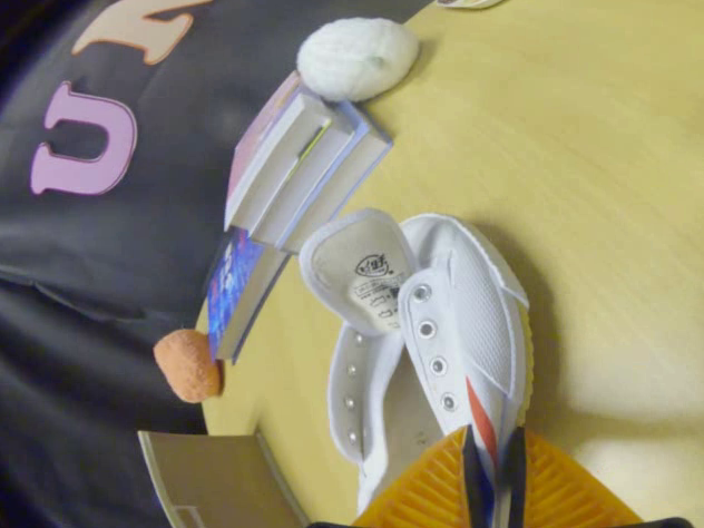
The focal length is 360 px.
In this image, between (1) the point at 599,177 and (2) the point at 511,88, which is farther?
(2) the point at 511,88

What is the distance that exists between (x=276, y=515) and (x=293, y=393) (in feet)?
0.579

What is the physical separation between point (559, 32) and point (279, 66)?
591 mm

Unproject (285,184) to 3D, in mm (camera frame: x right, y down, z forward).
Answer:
(-77, -97, 389)

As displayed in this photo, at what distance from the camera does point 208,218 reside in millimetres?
938

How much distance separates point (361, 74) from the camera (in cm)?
38.5

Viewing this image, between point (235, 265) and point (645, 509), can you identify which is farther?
point (235, 265)

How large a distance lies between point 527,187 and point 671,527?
0.226 metres

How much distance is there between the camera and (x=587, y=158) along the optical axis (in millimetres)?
185

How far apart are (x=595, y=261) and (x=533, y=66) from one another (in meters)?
0.213

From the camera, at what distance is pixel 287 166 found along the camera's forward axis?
379 millimetres

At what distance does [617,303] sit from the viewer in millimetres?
148

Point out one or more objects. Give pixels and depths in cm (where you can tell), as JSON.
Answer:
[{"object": "blue-covered book", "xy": [236, 291], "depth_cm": 53.7}, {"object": "pink cover", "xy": [247, 153], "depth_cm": 47.4}, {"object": "tan flat panel", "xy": [223, 509]}]

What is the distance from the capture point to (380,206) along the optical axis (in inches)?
13.52

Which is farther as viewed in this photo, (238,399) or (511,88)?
(238,399)

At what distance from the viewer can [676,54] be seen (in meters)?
0.141

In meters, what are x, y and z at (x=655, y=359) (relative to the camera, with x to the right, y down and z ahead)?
(0.142, 0.052, 0.124)

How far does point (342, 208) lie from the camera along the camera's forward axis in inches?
15.70
